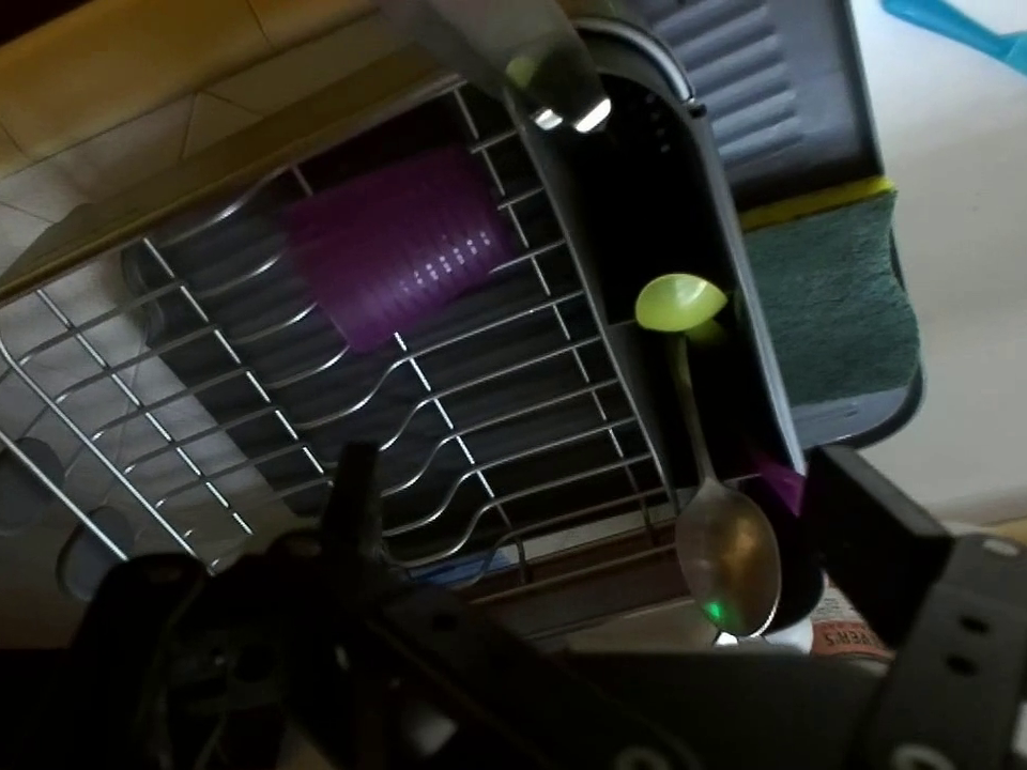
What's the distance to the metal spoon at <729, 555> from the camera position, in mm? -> Somewhere near 335 mm.
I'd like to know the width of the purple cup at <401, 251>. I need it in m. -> The purple cup at <401, 251>: about 0.087 m.
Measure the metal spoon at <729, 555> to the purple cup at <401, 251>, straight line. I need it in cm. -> roughly 19.0 cm
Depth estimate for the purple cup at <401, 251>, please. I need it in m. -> 0.332 m.
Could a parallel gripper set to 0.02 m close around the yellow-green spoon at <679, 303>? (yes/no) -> no
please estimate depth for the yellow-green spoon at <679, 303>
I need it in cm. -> It's 29.1 cm away.
